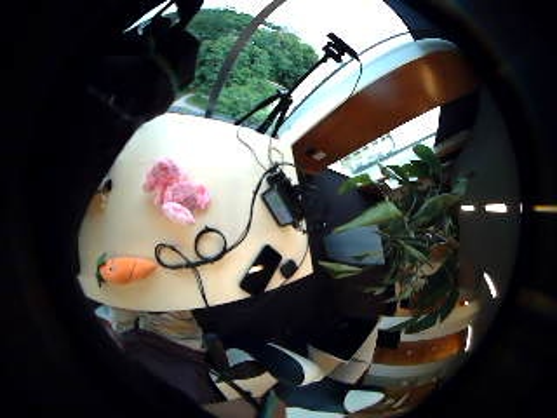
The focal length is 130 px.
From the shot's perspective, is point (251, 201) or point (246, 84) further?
point (246, 84)

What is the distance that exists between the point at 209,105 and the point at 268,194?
2.884 ft

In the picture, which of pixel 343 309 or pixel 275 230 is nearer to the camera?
pixel 275 230

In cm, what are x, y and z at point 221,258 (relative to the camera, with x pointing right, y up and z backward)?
(-16.2, -15.3, -31.5)

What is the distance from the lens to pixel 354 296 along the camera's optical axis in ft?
4.905

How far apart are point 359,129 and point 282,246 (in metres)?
1.224

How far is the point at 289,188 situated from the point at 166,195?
33.9 cm

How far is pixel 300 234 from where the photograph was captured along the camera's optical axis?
490 millimetres

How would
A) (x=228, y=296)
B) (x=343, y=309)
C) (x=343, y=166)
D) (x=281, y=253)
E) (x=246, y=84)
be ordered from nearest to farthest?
1. (x=228, y=296)
2. (x=281, y=253)
3. (x=246, y=84)
4. (x=343, y=309)
5. (x=343, y=166)

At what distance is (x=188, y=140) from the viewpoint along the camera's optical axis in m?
0.325

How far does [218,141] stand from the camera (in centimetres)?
38.3

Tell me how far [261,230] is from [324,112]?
1.043m

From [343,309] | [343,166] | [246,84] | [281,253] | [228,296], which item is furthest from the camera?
[343,166]

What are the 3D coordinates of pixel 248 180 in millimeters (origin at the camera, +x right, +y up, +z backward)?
(-112, 69, -416)

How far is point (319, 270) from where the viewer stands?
4.570 ft

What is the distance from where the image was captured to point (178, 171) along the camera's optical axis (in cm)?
29.3

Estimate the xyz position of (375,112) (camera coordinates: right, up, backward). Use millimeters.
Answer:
(760, 734, -793)

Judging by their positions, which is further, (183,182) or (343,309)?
(343,309)

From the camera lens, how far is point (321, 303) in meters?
1.283

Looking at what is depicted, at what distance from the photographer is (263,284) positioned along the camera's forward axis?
0.348 m

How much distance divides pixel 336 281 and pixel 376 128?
180.7 cm

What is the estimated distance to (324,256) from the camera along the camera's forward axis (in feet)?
4.709

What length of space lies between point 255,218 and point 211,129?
1.102ft
